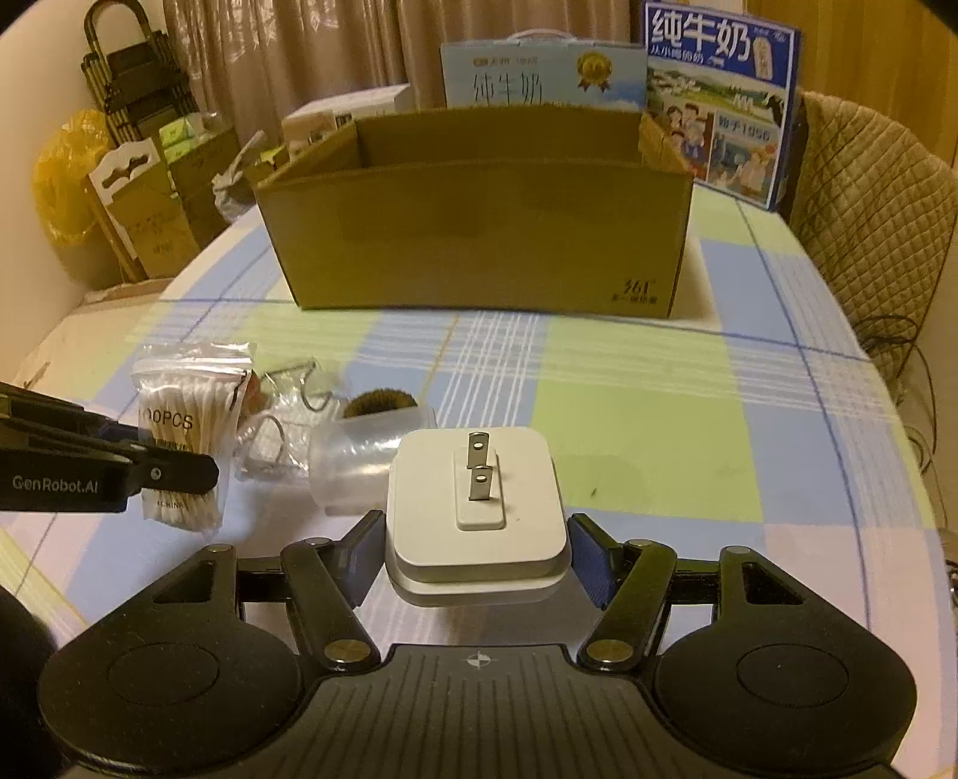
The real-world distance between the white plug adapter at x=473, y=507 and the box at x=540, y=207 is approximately 233 mm.
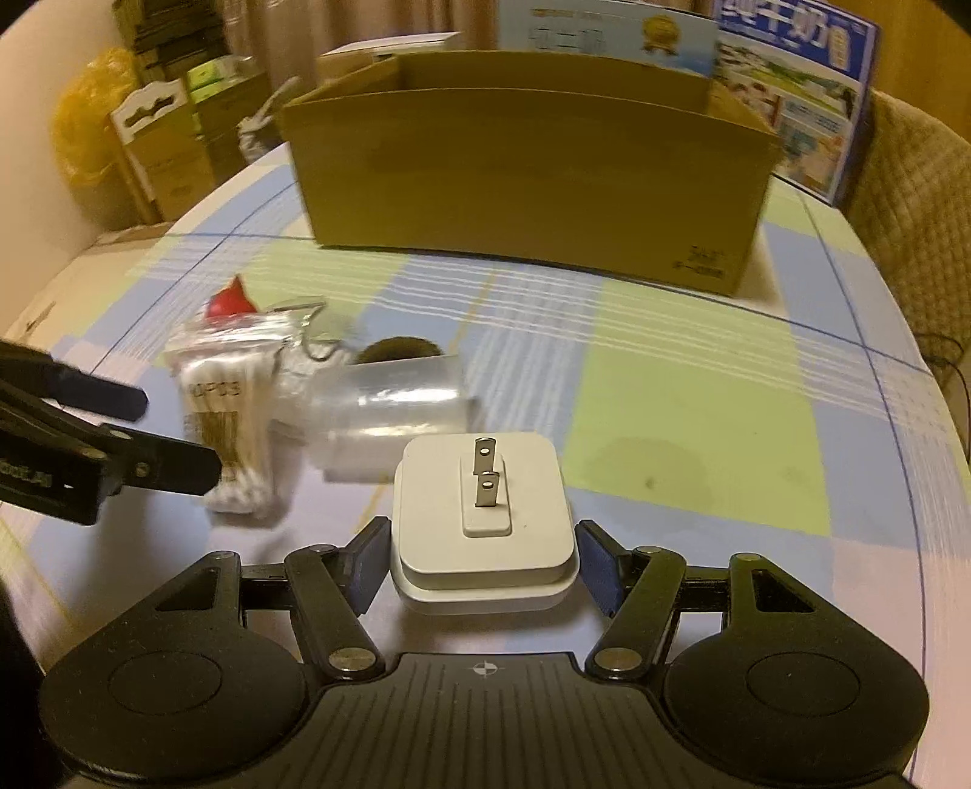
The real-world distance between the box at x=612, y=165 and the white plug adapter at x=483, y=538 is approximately 229 mm.
